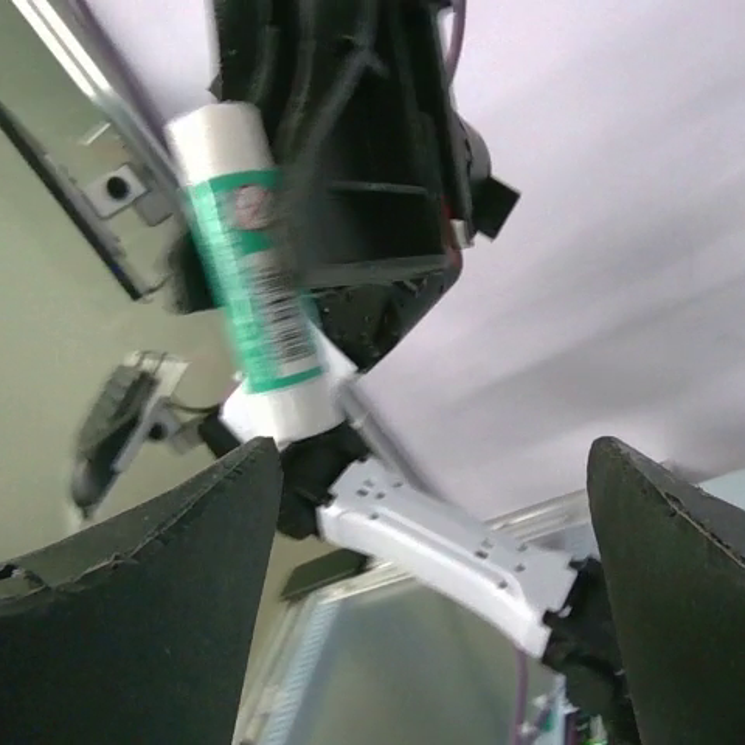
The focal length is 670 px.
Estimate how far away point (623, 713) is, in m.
0.453
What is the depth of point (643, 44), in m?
0.558
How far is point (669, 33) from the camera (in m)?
0.550
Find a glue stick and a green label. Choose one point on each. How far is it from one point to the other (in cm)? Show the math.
Glue stick: at (216, 135), depth ≈ 13.8 cm
Green label: at (252, 283), depth ≈ 14.0 cm
Gap in the image plane ≈ 3.1 cm
Depth gap = 14.0 - 13.8 = 0.2 cm
Total distance = sqrt(gap in the image plane^2 + depth gap^2) = sqrt(3.1^2 + 0.2^2) = 3.1 cm
